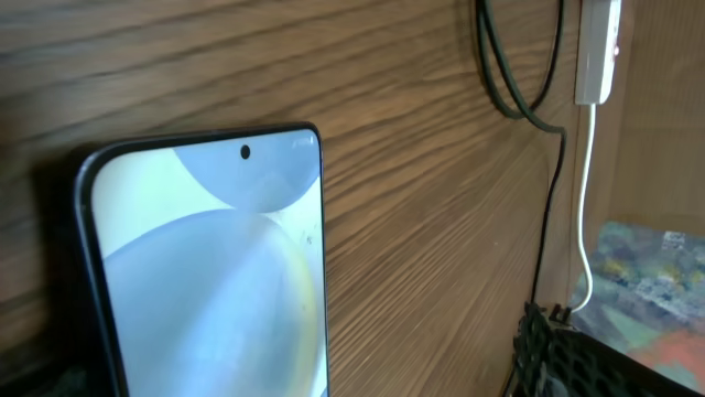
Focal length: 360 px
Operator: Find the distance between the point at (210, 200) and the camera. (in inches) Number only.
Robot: 3.4
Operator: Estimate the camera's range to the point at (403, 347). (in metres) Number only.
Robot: 0.197
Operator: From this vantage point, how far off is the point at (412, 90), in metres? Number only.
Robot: 0.164
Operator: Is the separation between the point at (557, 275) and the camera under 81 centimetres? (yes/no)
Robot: Yes.
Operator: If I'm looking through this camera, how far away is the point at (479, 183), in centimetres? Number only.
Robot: 23.6
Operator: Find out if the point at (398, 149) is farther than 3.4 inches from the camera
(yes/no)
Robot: Yes.
